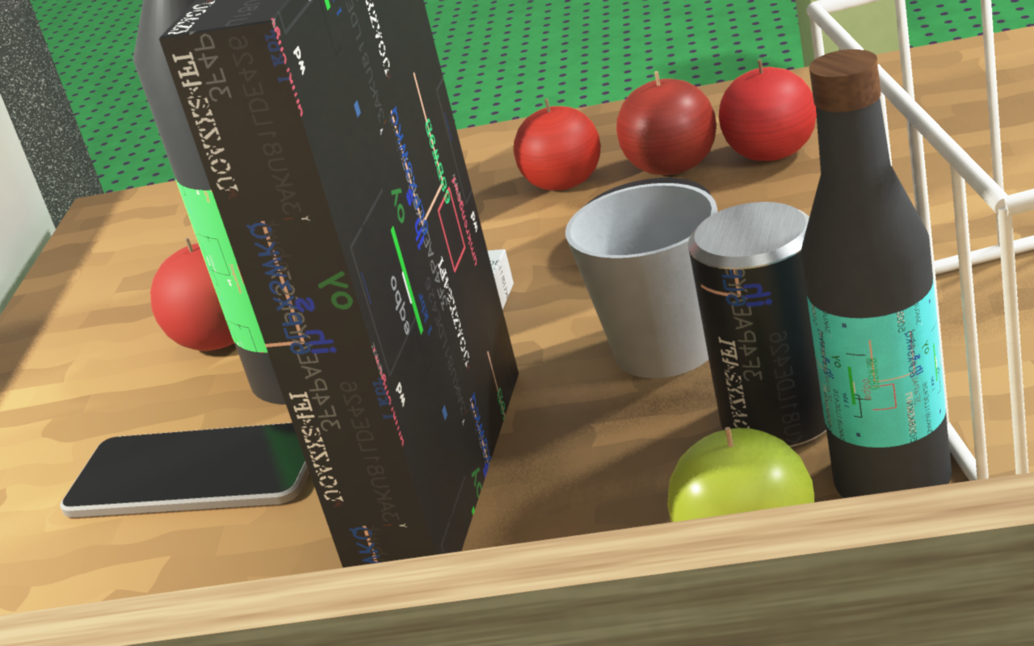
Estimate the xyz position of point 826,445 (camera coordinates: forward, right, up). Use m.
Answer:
(0.853, 0.167, -0.066)

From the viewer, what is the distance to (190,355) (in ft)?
3.592

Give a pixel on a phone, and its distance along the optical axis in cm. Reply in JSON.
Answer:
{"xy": [190, 471], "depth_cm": 95.1}

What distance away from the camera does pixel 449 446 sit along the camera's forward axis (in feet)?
2.743

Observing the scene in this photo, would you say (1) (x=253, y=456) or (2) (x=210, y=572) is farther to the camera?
(1) (x=253, y=456)

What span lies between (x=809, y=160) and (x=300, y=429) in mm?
520

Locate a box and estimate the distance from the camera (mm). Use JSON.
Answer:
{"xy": [355, 254], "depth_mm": 728}

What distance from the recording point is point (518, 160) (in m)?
1.175

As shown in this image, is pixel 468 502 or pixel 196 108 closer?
pixel 196 108

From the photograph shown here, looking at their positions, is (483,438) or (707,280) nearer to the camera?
(707,280)

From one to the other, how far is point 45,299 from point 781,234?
65.0cm

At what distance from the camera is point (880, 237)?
72.2cm

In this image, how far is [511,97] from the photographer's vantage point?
306.9 cm

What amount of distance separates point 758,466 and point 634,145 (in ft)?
1.462

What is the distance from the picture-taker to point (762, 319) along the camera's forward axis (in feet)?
2.661

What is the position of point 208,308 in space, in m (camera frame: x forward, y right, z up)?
(1.051, -0.205, 0.009)

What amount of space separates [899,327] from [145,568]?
0.438 metres

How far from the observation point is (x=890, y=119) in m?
1.175

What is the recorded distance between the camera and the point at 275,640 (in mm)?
417
